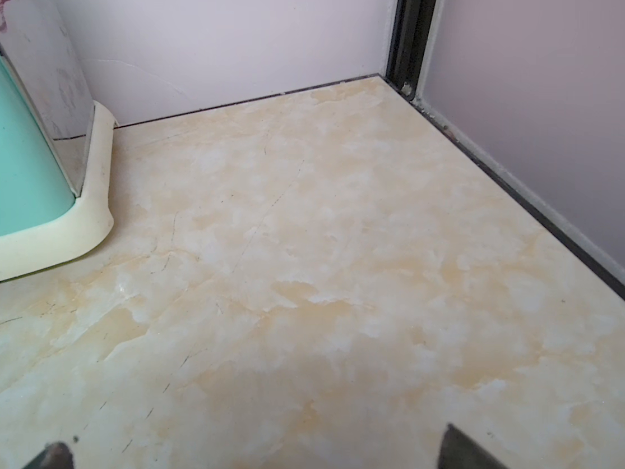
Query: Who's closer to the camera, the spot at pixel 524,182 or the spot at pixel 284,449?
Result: the spot at pixel 284,449
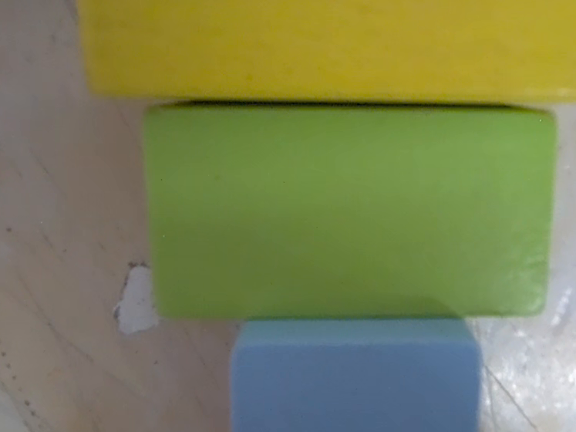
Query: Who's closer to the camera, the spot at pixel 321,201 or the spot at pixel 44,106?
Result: the spot at pixel 321,201
